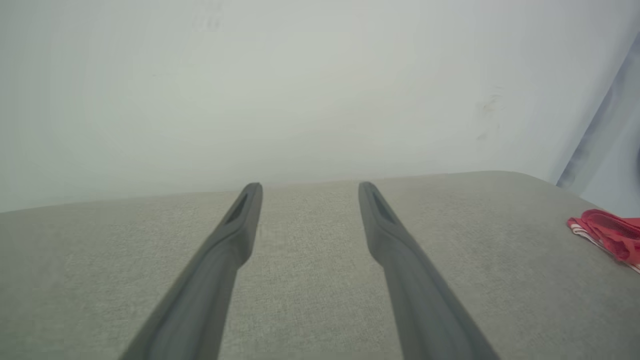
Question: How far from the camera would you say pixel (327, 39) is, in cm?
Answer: Approximately 51.3 cm.

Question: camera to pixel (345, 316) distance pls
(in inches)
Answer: Depth: 8.5 in.

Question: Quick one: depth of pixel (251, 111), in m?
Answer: Looks like 0.539 m.

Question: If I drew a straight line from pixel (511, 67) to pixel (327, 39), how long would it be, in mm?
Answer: I'd say 540 mm.

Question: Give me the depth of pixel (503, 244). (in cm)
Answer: Approximately 31.1 cm.

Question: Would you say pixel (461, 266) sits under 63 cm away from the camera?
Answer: Yes

